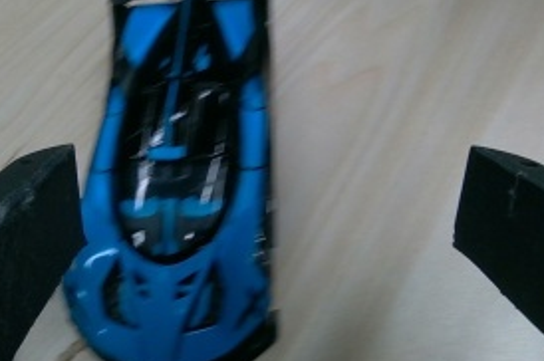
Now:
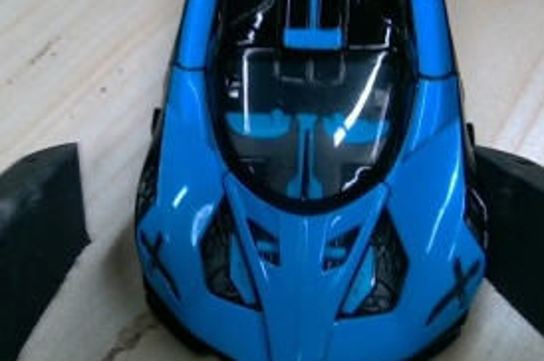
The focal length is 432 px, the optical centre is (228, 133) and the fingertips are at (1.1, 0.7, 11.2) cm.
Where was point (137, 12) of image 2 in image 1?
[78, 125]
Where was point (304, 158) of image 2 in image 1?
[166, 228]
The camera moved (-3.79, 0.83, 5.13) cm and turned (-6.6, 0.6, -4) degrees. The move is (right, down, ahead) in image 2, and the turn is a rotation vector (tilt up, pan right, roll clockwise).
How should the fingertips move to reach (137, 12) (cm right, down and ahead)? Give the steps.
Match in image 1: (78, 125)
Lens distortion: small
Corrected for the turn = (78, 125) rotated by (6.6, -0.6, 4) degrees = (74, 64)
Shift in x = 74 − 137 = -63 px
Pixels from centre = 74 − 228 = -154 px
Depth = (focal length × move right − pixels from centre × move ahead) / shift = (432 × (-3.79) − (-154) × 5.13) / (-63) = (-1637.28 − (-790.02)) / (-63) = -847.26 / (-63) = 13.4 cm
Right of the camera = (x − centre x) × depth / focal length = (137 − 228) × 13.4 / 432 = -2.8 cm
Down from the camera = (y − centre y) × depth / focal length = (12 − 133) × 13.4 / 432 = -3.8 cm
From the fingertips = (right, down, depth) − fingertips = (-2.8, -3.8, 13.4) − (1.1, 0.7, 11.2) = (-3.9, -4.5, 2.2) cm
If I closed now, would that point be between the fingertips? no
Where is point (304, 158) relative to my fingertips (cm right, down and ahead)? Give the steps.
Match in image 1: (166, 228)
Lens distortion: small
Corrected for the turn = (166, 228) rotated by (6.6, -0.6, 4) degrees = (158, 172)
Shift in x = 158 − 304 = -146 px
Pixels from centre = 158 − 228 = -70 px
Depth = (focal length × move right − pixels from centre × move ahead) / shift = (432 × (-3.79) − (-70) × 5.13) / (-146) = (-1637.28 − (-359.1)) / (-146) = -1278.18 / (-146) = 8.8 cm
Right of the camera = (x − centre x) × depth / focal length = (304 − 228) × 8.8 / 432 = 1.5 cm
Down from the camera = (y − centre y) × depth / focal length = (158 − 133) × 8.8 / 432 = 0.5 cm
From the fingertips = (right, down, depth) − fingertips = (1.5, 0.5, 8.8) − (1.1, 0.7, 11.2) = (0.4, -0.2, -2.4) cm
If I closed now, would that point be between the fingertips? yes
